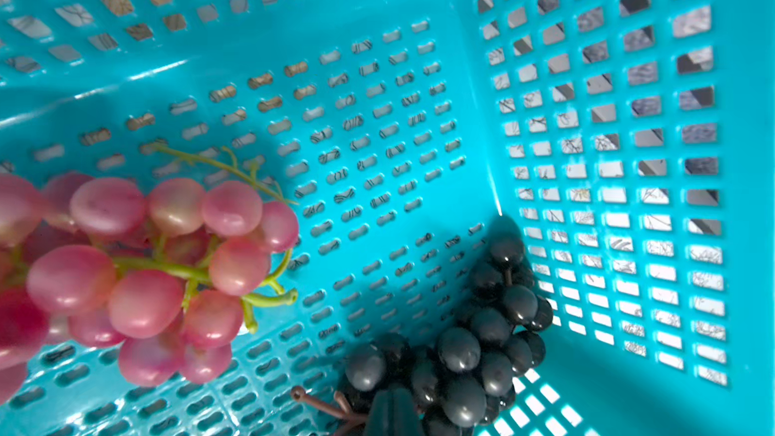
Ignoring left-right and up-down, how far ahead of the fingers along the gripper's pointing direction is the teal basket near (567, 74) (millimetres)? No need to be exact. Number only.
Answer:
72
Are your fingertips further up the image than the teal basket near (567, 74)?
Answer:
no
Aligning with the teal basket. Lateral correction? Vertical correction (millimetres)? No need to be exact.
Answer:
right by 67; up by 75
